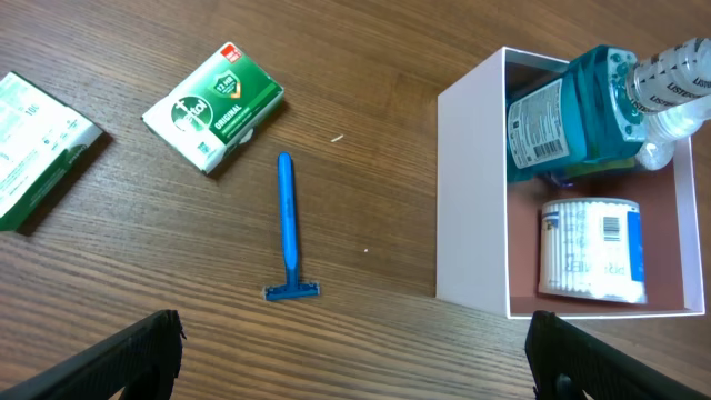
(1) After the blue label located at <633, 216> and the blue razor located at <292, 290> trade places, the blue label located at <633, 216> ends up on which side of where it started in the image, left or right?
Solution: left
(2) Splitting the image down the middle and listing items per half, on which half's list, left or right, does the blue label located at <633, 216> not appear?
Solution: left
